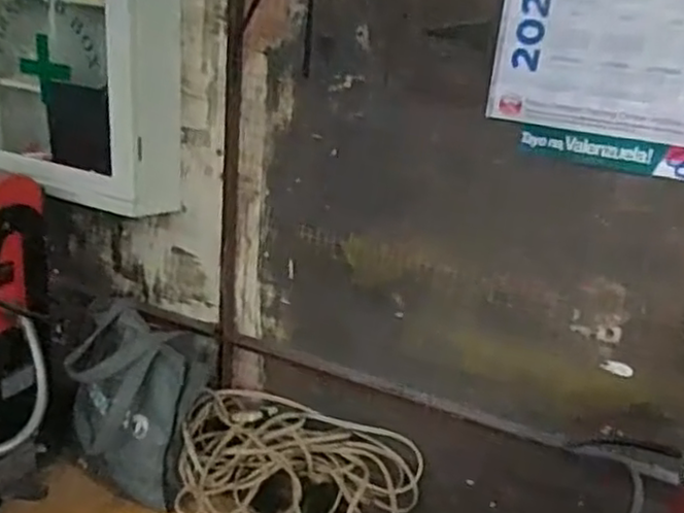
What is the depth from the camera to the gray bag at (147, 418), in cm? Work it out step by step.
Opposite edges: (190, 332), (136, 502)
Real span parallel to the image plane ≈ 27.6 cm
Apparent span = √((190 - 136)² + (502 - 332)²) = 178 px
Focal length ≈ 710 px
Depth = focal length · real span / apparent span = 710 · 27.6 / 178 = 110.1 cm
